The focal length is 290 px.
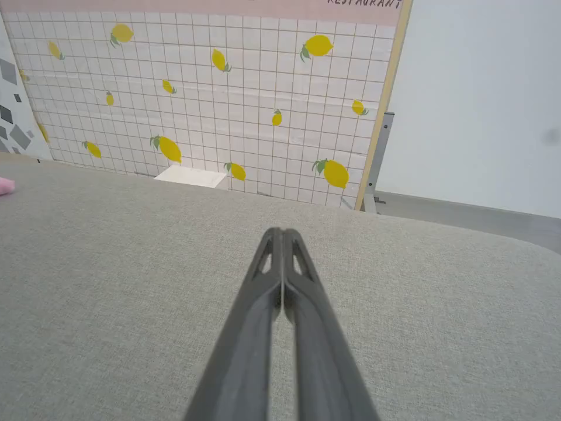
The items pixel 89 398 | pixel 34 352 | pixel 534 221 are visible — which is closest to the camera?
pixel 89 398

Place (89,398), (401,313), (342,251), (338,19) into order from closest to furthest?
(89,398) → (401,313) → (342,251) → (338,19)

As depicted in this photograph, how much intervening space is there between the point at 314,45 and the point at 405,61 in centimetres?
31.7

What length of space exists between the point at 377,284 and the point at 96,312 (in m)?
0.278

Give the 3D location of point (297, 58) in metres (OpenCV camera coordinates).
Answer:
(0.046, -0.413, 0.781)

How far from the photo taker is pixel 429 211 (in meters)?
1.116

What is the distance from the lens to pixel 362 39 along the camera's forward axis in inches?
28.67

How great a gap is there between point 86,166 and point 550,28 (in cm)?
161.7

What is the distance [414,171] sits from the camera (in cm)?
105.2

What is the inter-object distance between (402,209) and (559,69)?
60.5 centimetres

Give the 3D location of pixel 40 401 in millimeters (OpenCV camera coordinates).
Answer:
(-172, 137, 195)

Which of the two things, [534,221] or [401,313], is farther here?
[534,221]

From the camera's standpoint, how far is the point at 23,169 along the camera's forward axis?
0.509m

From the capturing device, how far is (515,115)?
89.1 cm

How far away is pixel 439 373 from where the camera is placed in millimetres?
236

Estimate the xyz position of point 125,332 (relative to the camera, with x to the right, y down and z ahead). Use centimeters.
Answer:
(-13.2, 10.5, 24.1)

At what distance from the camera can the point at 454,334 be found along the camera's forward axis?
10.55 inches

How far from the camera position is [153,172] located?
1078mm

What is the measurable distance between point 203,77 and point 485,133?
910mm

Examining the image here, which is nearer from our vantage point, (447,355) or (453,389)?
(453,389)

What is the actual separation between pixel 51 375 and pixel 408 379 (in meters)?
0.277

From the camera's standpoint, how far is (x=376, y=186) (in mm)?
1114

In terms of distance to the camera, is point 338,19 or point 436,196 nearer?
point 338,19
